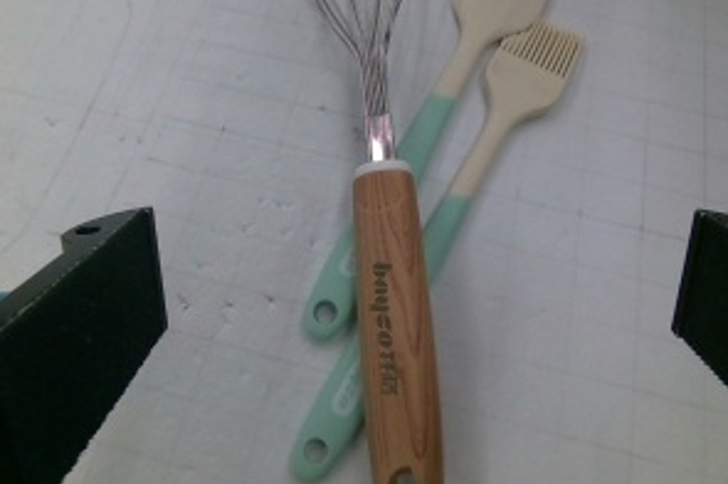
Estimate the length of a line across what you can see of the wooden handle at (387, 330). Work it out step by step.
Physical span ≈ 2.1 cm
Endpoints: (362, 332), (430, 327)
Span in the image = √((430 − 362)² + (332 − 327)²) = 68 px
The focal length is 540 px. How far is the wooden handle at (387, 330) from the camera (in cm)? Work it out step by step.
Depth = focal length × physical span ÷ span in the image = 540 × 2.1 ÷ 68 = 16.7 cm
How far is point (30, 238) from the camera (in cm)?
19.6
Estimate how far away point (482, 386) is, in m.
0.18
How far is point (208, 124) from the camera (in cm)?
21.6
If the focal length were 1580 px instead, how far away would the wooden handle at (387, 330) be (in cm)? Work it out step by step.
Depth = focal length × physical span ÷ span in the image = 1580 × 2.1 ÷ 68 = 48.8 cm
